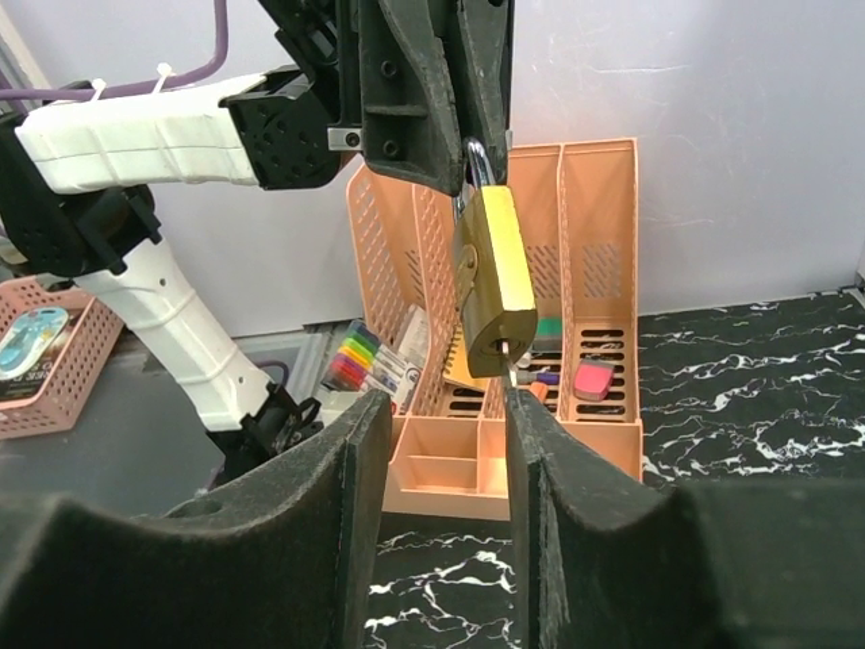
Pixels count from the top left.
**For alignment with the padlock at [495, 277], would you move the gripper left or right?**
From what I can see, right.

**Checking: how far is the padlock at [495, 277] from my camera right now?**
152 mm.

